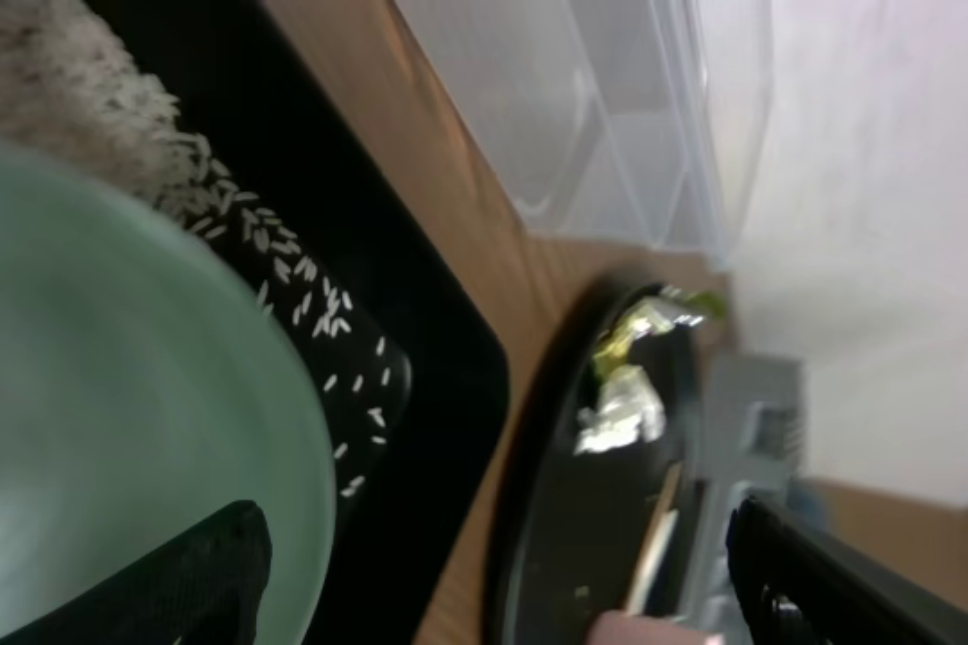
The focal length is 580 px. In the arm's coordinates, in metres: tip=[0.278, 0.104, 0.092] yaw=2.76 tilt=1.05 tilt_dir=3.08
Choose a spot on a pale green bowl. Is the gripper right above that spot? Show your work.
Pale green bowl: at (124, 411)
Spot straight below the gripper: (169, 420)
Offset right in the image ≈ -0.009 m
Offset up in the image ≈ 0.005 m
Image right, in the arm's axes = (cos(yaw), sin(yaw)) = (cos(2.76), sin(2.76)) = (-0.928, 0.372)
Image up, in the arm's axes = (-sin(yaw), cos(yaw)) = (-0.372, -0.928)
Move = offset right * image right + offset up * image up = -0.009 * (-0.928, 0.372) + 0.005 * (-0.372, -0.928) = (0.006, -0.008) m
Goal = tip + move = (0.278, 0.104) + (0.006, -0.008) = (0.284, 0.096) m
Length of the move = sqrt(0.006^2 + (-0.008)^2) = 0.010 m
Lined up (within 0.02 m)? 0.010 < 0.02, so yes
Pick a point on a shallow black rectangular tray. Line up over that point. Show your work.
Shallow black rectangular tray: at (207, 43)
Spot straight below the gripper: (169, 420)
Offset right in the image ≈ 0.009 m
Offset up in the image ≈ 0.089 m
Image right, in the arm's axes = (cos(yaw), sin(yaw)) = (cos(2.76), sin(2.76)) = (-0.928, 0.372)
Image up, in the arm's axes = (-sin(yaw), cos(yaw)) = (-0.372, -0.928)
Move = offset right * image right + offset up * image up = 0.009 * (-0.928, 0.372) + 0.089 * (-0.372, -0.928) = (-0.041, -0.079) m
Goal = tip + move = (0.278, 0.104) + (-0.041, -0.079) = (0.237, 0.025) m
Length of the move = sqrt((-0.041)^2 + (-0.079)^2) = 0.089 m
Lined up already (within 0.02 m)? 0.089 >= 0.02, so no
